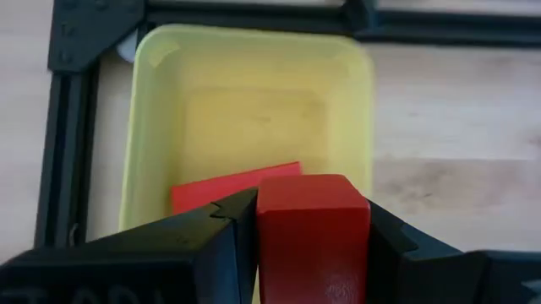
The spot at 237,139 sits 207 mm from the camera.
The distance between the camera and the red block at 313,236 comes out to 74 mm.
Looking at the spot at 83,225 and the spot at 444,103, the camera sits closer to the spot at 83,225.
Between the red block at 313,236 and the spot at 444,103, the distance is 208 mm.
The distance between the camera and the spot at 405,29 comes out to 217 mm.
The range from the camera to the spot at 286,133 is 210 mm.
